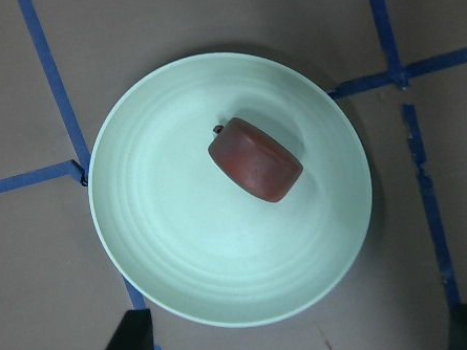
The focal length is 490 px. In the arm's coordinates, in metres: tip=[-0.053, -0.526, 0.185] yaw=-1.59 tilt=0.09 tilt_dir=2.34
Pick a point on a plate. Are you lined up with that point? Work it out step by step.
Plate: at (218, 255)
Going straight down, the gripper lands at: (296, 185)
Error right in the picture ≈ -0.060 m
Error up in the picture ≈ -0.063 m
Picture right, in the arm's axes = (cos(yaw), sin(yaw)) = (cos(-1.59), sin(-1.59)) = (-0.019, -1.000)
Picture up, in the arm's axes = (-sin(yaw), cos(yaw)) = (1.000, -0.019)
Move = error right × picture right + error up × picture up = -0.060 × (-0.019, -1.000) + (-0.063) × (1.000, -0.019) = (-0.062, 0.061) m
New position = tip + move = (-0.053, -0.526) + (-0.062, 0.061) = (-0.115, -0.465) m
Distance to move = √((-0.062)² + 0.061²) = 0.087 m
Lined up (within 0.02 m)? 0.087 ≥ 0.02, so no
